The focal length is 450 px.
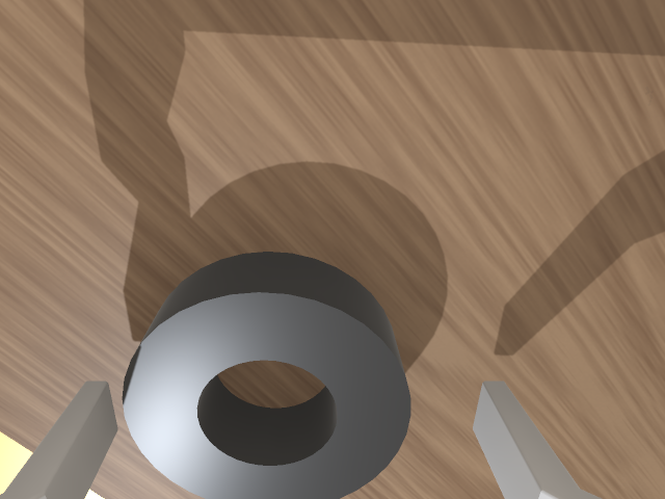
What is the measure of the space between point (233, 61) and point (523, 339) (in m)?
0.10

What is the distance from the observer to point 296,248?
106 millimetres

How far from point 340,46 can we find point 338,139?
1.8 cm

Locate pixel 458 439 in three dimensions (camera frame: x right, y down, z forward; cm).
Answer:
(3.7, 5.5, 13.4)

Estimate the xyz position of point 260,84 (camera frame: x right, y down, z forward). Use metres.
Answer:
(-0.015, -0.033, 0.090)

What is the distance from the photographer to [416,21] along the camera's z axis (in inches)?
3.43

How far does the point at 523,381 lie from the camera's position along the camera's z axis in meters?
0.12

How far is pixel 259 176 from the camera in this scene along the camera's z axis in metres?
0.10

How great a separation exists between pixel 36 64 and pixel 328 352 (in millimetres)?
83

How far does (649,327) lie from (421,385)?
2.34 inches

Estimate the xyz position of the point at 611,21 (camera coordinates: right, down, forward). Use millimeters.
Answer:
(53, -43, 89)

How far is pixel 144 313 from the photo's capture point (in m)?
0.11

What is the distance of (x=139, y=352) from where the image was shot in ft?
0.31

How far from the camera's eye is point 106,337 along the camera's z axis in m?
0.11

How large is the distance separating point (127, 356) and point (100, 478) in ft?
0.16

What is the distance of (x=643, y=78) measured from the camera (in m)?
0.09

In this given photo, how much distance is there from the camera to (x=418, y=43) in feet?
0.29
